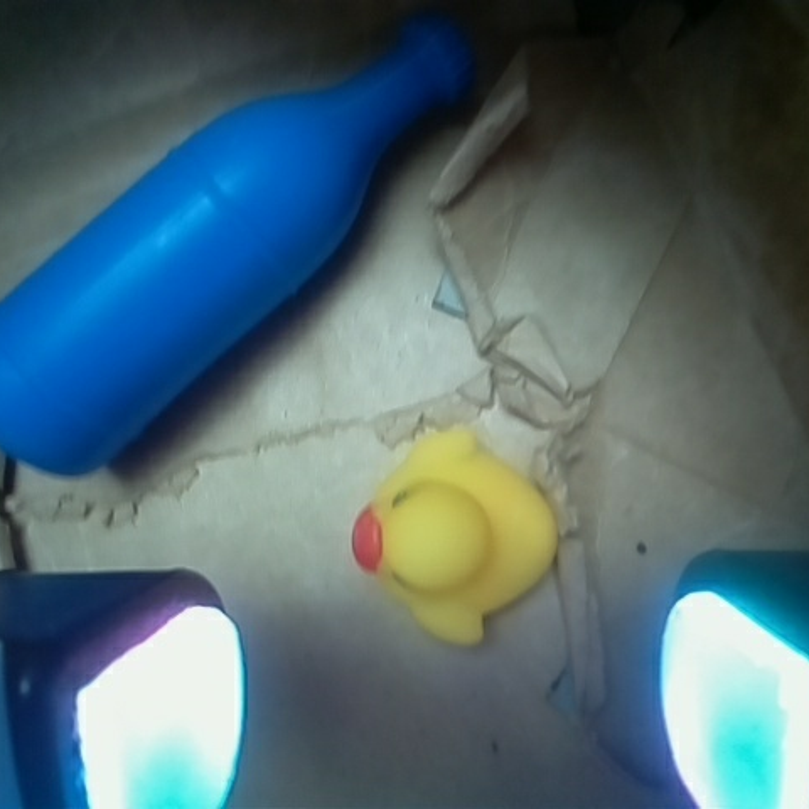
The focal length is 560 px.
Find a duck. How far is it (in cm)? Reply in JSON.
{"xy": [455, 531], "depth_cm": 9.1}
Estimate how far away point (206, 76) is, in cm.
11.8
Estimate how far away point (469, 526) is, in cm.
9.2
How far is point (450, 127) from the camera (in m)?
0.12
